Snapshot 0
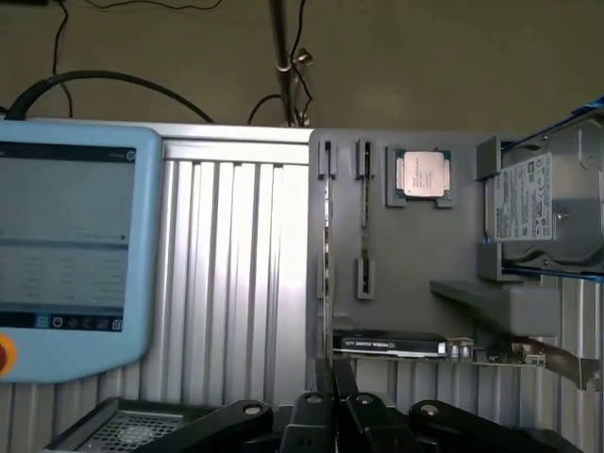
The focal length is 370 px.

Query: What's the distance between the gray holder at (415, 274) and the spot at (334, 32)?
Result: 3.7 ft
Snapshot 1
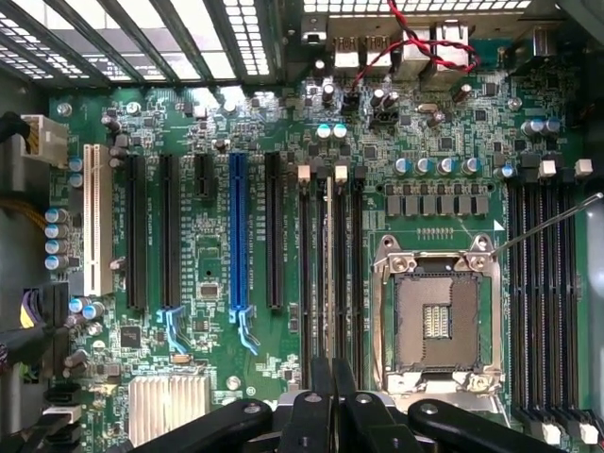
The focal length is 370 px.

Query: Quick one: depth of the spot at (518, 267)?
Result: 0.7 ft
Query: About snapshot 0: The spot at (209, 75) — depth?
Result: 4.0 ft
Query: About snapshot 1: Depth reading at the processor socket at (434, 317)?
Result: 0.7 ft
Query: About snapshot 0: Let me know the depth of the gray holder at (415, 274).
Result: 1.2 ft
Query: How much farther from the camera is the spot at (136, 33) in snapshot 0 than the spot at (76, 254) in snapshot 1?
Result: 3.3 ft
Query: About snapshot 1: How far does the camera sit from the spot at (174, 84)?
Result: 0.7 ft
